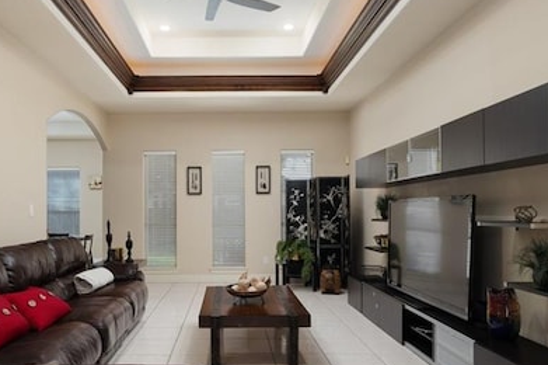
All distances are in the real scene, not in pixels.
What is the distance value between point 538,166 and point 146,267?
225 inches

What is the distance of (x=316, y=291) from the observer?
20.1ft

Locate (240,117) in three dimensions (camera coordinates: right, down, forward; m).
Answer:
(-0.63, -1.11, 6.96)

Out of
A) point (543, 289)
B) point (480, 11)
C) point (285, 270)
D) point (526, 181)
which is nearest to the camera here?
point (543, 289)

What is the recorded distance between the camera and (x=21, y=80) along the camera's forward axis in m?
3.81

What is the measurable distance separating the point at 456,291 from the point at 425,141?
4.29 feet

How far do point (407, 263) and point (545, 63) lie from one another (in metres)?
2.05

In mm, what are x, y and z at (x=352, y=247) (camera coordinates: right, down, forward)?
(1254, 1098, 6668)

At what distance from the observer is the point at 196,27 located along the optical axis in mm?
5142

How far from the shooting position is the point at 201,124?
6883 mm

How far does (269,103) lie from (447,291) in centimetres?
398

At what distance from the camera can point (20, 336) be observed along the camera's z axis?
231cm

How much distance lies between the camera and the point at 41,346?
2.14 meters

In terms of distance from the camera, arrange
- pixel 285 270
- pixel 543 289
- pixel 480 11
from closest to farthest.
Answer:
1. pixel 543 289
2. pixel 480 11
3. pixel 285 270

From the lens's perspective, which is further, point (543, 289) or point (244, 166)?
point (244, 166)

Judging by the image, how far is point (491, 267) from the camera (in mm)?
3274

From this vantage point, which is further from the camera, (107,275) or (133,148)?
(133,148)

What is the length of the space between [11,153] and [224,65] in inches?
124

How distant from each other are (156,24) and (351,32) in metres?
2.36

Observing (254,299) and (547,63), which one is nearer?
(547,63)

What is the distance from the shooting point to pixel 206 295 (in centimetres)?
386

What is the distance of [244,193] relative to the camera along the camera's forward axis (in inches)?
274

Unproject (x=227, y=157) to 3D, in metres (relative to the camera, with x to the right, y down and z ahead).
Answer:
(-0.85, -0.42, 6.98)
